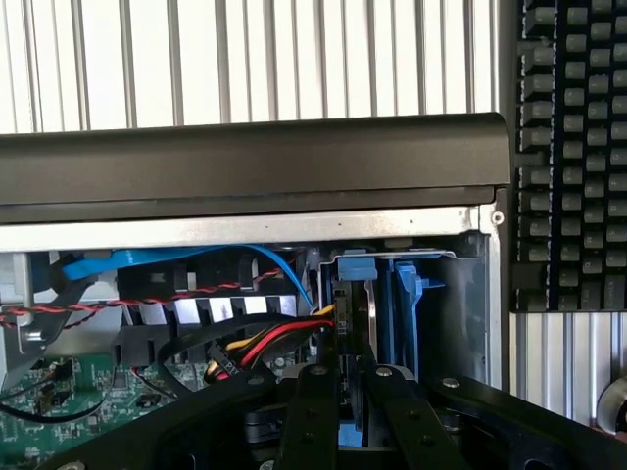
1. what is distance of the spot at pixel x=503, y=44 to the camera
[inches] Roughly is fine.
Roughly 12 inches from the viewpoint.
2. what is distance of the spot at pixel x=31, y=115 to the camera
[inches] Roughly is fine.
Roughly 13 inches from the viewpoint.
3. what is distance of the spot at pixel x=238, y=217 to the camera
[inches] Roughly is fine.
Roughly 6 inches from the viewpoint.
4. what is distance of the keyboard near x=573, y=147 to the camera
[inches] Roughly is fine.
Roughly 11 inches from the viewpoint.
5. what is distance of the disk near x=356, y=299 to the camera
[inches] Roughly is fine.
Roughly 7 inches from the viewpoint.
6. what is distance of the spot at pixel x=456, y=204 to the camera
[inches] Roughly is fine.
Roughly 6 inches from the viewpoint.
